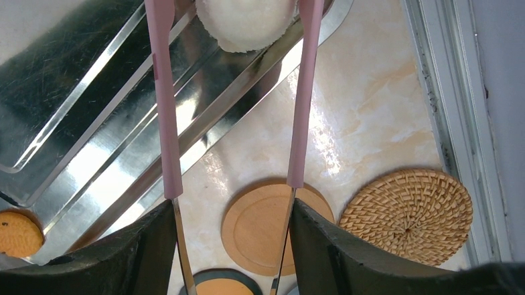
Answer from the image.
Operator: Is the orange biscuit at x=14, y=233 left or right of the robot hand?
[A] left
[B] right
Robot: [A]
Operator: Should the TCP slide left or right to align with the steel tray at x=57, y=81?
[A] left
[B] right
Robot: [A]
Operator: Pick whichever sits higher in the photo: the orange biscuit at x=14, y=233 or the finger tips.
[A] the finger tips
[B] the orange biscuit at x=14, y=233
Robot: [A]
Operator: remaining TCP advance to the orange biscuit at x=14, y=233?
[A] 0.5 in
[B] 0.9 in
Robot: [B]
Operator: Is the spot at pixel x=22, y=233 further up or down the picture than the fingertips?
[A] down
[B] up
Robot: [A]
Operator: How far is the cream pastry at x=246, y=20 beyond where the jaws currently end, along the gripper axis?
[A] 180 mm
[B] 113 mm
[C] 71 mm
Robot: [C]
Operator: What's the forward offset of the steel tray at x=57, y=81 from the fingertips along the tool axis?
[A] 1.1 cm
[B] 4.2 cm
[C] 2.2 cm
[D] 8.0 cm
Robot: [D]
